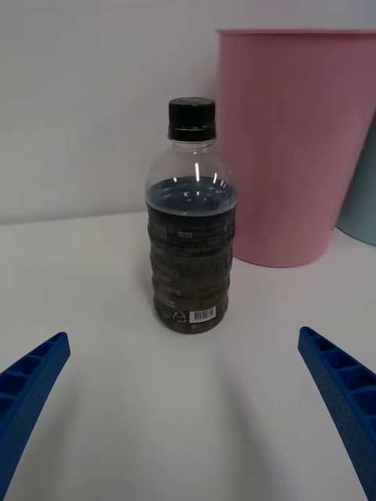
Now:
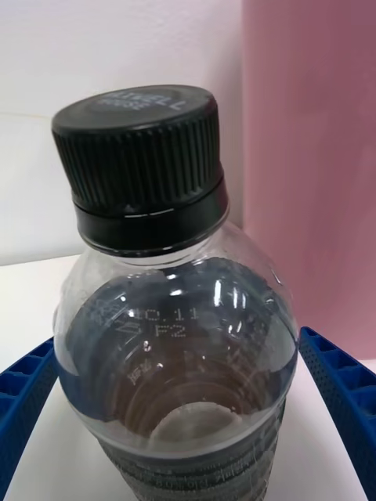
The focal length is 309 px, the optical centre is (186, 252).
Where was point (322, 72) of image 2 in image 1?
[253, 100]
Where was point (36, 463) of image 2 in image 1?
[93, 310]
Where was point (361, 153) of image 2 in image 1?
[271, 137]
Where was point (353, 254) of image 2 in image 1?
[272, 190]
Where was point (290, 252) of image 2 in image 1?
[241, 193]
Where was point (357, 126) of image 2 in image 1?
[268, 124]
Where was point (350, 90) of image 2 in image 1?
[265, 108]
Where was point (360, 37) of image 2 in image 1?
[267, 88]
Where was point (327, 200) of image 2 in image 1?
[258, 161]
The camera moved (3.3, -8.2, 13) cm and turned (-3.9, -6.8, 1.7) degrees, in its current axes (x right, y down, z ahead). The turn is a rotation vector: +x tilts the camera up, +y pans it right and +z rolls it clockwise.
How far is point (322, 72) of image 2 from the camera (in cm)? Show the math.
Same point in image 1: (253, 100)
Lens distortion: small
Without the rotation = (253, 100) rotated by (3.9, 6.8, -1.7) degrees = (291, 65)
Shift in x = 291 − 322 = -31 px
Pixels from centre = 291 − 186 = 105 px
Depth = (focal length × move right − pixels from centre × move ahead) / shift = (309 × 3.3 − 105 × 13) / (-31) = (1019.7 − 1365) / (-31) = -345.3 / (-31) = 11.1 cm
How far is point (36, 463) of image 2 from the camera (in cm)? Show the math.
Same point in image 1: (93, 310)
Lens distortion: small
Without the rotation = (93, 310) rotated by (3.9, 6.8, -1.7) degrees = (134, 289)
Shift in y = 289 − 463 = -174 px
Pixels from centre = 289 − 252 = 37 px
Depth = (focal length × move down − pixels from centre × move ahead) / shift = (309 × (-8.2) − 37 × 13) / (-174) = (-2533.8 − 481) / (-174) = -3014.8 / (-174) = 17.3 cm
